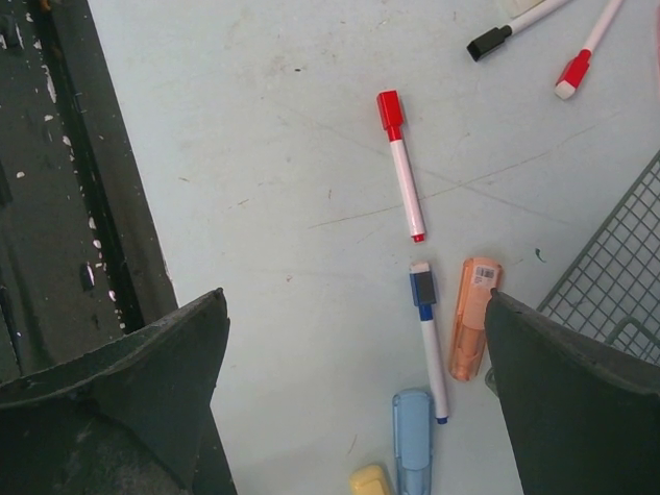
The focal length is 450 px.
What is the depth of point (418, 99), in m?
0.323
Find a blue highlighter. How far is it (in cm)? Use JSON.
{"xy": [413, 402], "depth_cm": 29.7}
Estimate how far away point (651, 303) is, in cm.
34.5
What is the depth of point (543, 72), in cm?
34.2
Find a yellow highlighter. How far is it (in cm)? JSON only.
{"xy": [367, 477], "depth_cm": 29.0}
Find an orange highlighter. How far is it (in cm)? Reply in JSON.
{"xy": [481, 272], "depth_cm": 30.9}
